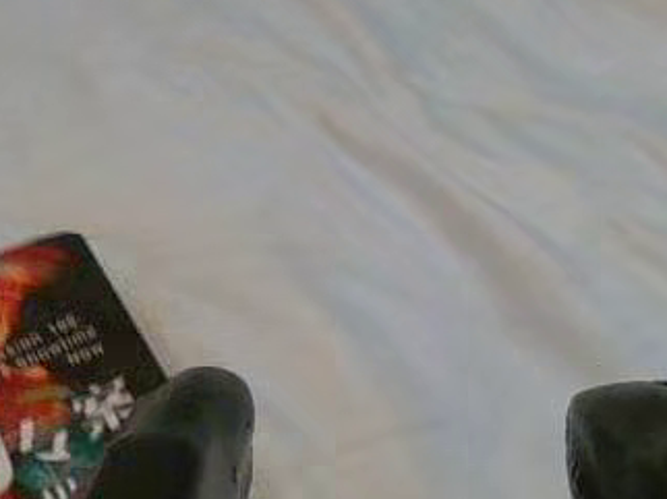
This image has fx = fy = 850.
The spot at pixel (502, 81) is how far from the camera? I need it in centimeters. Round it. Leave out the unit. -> 35
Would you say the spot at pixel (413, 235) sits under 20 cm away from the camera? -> No
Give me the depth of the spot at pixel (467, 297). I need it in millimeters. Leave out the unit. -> 269
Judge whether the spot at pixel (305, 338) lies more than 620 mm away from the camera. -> No
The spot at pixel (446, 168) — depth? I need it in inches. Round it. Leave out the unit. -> 12
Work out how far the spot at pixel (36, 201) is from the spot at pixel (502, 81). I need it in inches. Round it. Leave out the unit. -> 8
